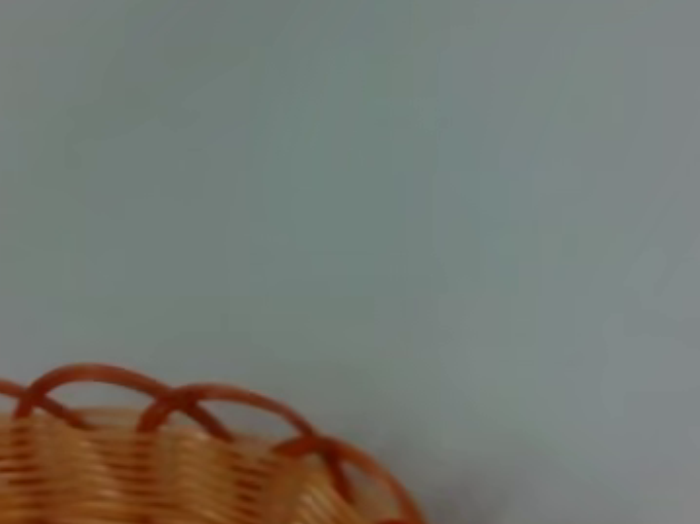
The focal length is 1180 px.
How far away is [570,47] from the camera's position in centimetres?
32.9

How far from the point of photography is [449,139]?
322mm

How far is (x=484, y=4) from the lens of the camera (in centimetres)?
33.6

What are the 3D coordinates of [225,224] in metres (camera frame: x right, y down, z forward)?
(-0.034, -0.010, 0.321)

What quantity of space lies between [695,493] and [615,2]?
135mm

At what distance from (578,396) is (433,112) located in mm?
86

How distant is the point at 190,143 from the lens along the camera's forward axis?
331 millimetres

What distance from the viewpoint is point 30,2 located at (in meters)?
0.355

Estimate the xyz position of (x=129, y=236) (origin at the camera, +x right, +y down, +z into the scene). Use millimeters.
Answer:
(-61, -7, 324)

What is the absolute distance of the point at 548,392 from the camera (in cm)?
29.7

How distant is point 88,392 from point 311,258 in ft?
0.224

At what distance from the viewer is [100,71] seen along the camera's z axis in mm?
343

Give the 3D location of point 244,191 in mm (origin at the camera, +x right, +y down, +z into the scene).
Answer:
(-29, -19, 324)

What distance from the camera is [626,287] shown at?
30.4 centimetres

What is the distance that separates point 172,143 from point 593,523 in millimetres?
151

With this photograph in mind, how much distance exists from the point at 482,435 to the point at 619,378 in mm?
36

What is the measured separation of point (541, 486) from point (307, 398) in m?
0.061

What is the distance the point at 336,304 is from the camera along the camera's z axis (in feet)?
1.018
